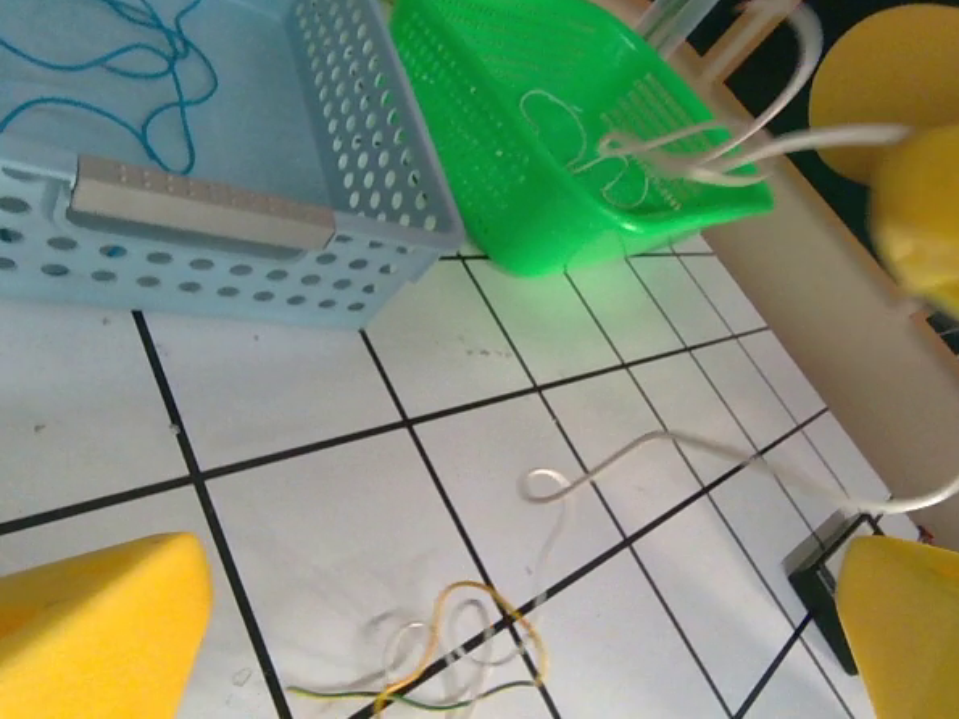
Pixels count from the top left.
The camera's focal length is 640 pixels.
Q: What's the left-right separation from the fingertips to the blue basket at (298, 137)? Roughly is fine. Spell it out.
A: thirteen centimetres left
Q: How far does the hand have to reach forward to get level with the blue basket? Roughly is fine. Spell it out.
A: thirty-two centimetres
